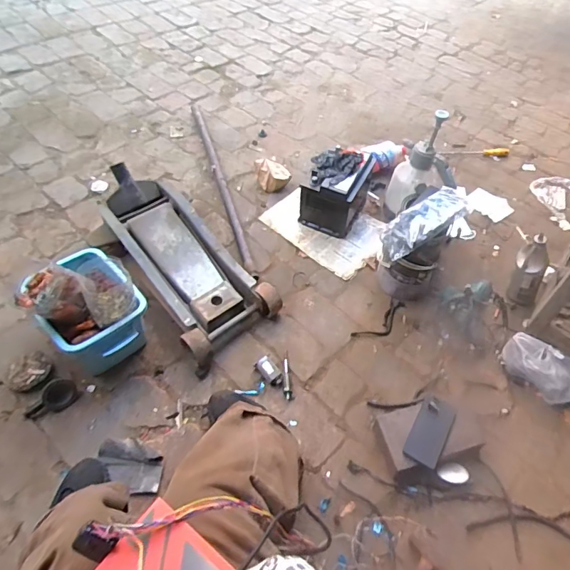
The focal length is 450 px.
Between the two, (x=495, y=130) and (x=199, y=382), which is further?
(x=495, y=130)

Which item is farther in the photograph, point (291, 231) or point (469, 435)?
point (291, 231)

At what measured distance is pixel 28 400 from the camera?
3.350 feet

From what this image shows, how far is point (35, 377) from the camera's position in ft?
3.424

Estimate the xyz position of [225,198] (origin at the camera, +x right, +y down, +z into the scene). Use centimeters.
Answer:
(-19.7, -29.5, 149.9)

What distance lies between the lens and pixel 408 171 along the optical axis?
4.415ft

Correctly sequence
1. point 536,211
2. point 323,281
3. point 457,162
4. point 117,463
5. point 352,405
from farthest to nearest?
point 457,162 → point 536,211 → point 323,281 → point 352,405 → point 117,463

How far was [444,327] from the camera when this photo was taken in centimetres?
125.0

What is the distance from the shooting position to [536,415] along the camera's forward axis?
1076mm

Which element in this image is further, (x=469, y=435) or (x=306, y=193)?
(x=306, y=193)

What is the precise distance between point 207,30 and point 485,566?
2510 mm

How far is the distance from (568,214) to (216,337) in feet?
4.112

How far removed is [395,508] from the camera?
0.954 meters

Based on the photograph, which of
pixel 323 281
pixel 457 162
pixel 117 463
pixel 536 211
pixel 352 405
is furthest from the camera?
pixel 457 162

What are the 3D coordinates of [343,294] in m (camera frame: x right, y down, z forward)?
(0.171, 0.025, 1.274)

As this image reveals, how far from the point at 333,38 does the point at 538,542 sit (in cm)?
226.1

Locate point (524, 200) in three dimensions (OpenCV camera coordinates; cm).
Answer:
(86.3, -30.4, 152.2)

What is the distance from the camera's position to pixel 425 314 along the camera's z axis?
127.6cm

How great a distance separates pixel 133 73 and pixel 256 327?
1496 millimetres

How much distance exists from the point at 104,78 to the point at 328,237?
4.526ft

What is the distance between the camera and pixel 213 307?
115.4 centimetres

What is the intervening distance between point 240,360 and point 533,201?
1.169 m

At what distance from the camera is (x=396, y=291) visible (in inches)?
49.50
